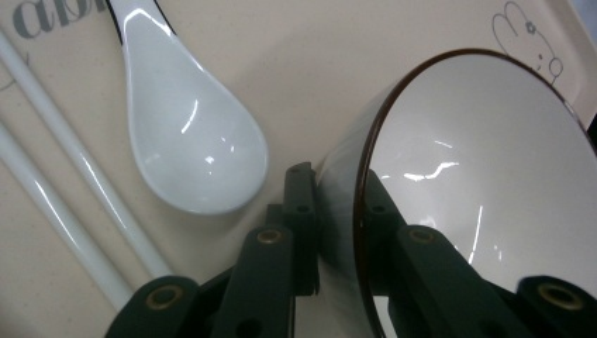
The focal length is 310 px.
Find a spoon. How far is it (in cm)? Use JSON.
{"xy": [197, 140], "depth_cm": 11.3}
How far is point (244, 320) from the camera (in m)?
0.049
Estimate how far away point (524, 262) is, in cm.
14.5
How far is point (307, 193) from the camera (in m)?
0.087
